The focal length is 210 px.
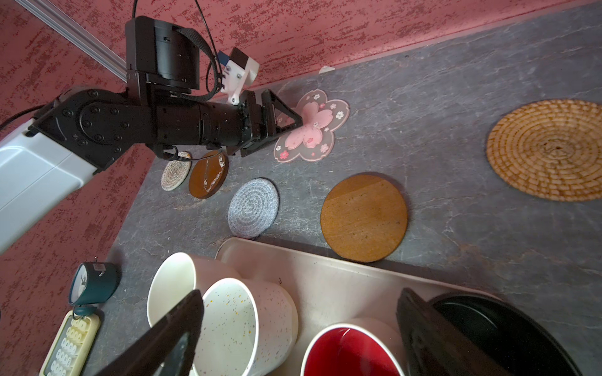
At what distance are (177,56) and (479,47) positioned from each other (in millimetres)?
397

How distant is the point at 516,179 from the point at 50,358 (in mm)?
857

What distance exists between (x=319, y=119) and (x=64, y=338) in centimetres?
68.5

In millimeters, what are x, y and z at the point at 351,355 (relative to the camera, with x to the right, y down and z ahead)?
(57, 167, 220)

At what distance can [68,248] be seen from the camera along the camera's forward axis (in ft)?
1.769

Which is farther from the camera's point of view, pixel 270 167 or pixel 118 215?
pixel 118 215

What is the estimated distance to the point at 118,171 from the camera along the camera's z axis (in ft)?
2.049

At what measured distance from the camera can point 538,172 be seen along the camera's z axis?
0.211 metres

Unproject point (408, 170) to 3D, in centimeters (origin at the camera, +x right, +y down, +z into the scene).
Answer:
(14.7, -1.7, 27.8)

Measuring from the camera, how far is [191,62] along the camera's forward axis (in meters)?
0.246

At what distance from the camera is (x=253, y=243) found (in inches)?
13.24

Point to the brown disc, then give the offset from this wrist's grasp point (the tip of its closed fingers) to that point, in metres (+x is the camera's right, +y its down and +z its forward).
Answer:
(364, 218), offset (0.086, -0.009, 0.175)

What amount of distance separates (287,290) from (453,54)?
0.399 metres

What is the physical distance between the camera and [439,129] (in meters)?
0.278

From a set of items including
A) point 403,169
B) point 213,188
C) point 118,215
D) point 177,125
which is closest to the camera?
point 177,125

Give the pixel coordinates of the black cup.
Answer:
[508, 328]

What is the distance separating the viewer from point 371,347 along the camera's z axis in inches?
8.46

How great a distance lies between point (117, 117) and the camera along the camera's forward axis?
205 mm

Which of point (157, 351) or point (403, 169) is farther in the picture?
point (403, 169)
